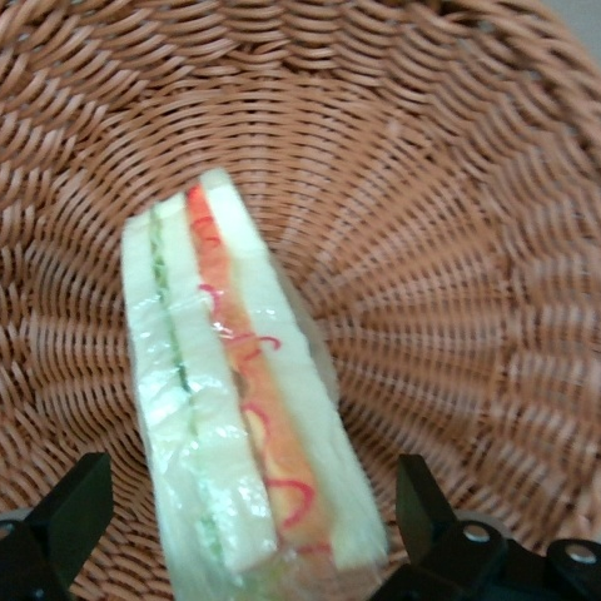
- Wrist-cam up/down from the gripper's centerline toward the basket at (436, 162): up
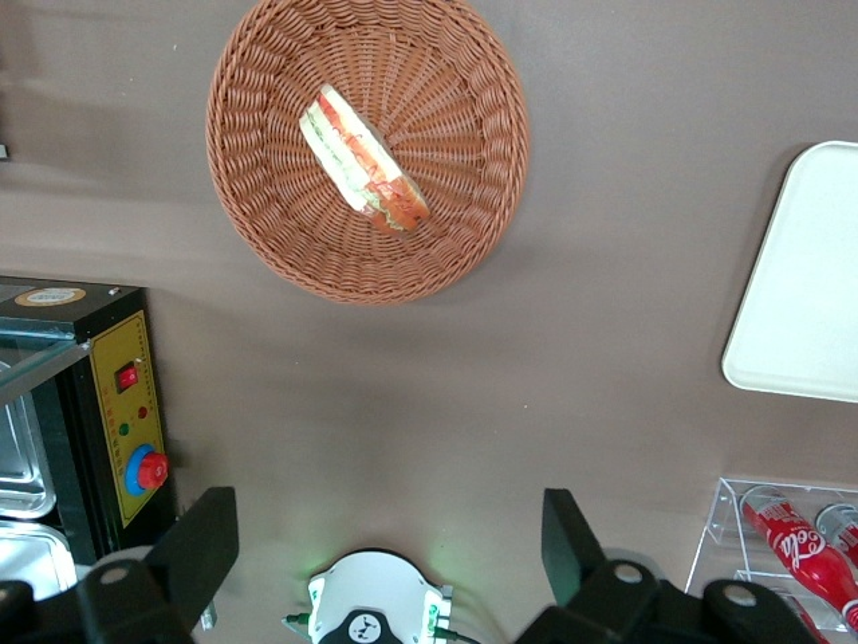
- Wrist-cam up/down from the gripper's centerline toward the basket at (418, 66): up
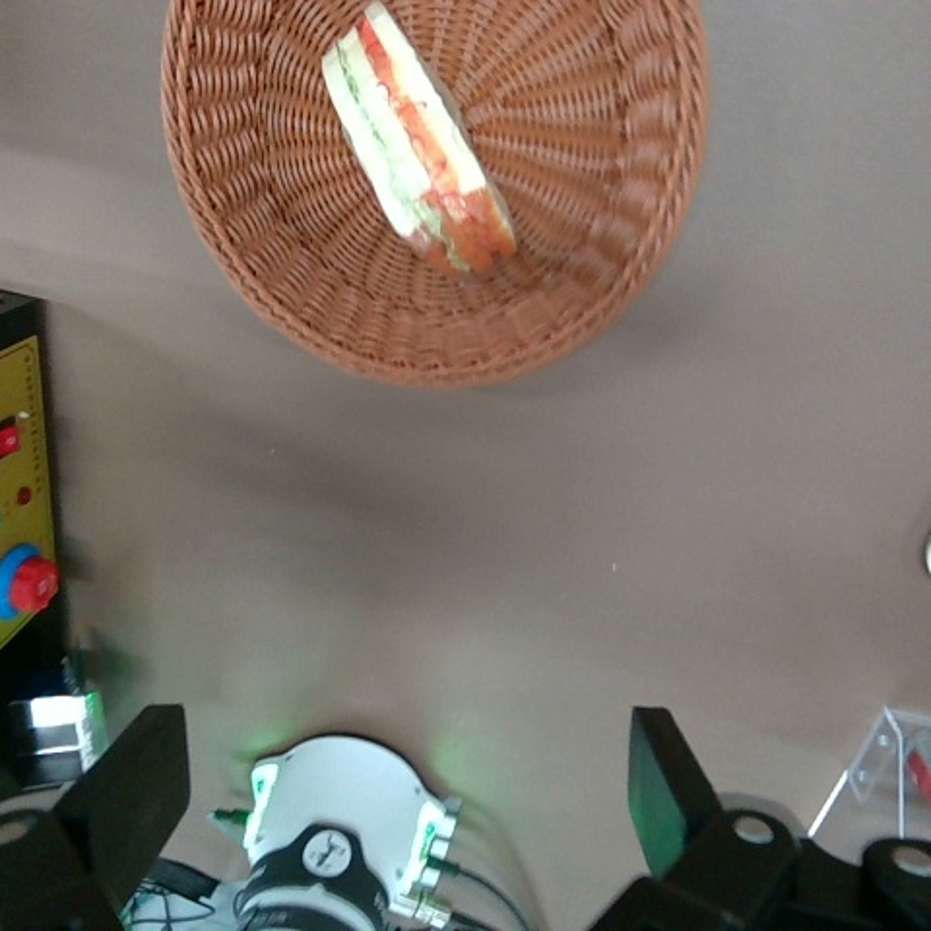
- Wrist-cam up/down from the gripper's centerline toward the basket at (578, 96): up
